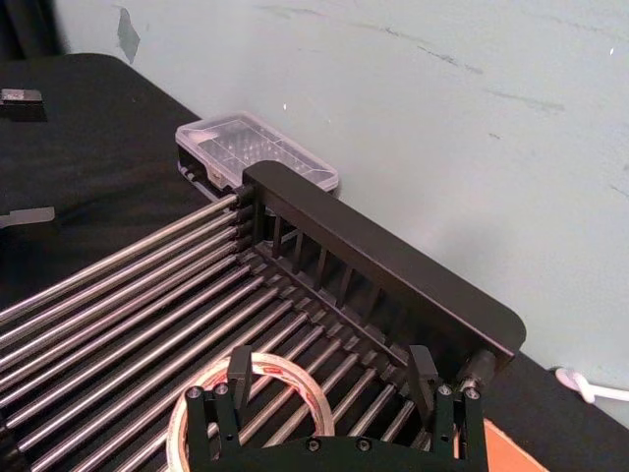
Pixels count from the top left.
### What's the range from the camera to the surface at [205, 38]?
18.0 inches

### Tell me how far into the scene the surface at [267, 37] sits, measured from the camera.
15.2 inches

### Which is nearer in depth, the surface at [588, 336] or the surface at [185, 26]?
The surface at [588, 336]

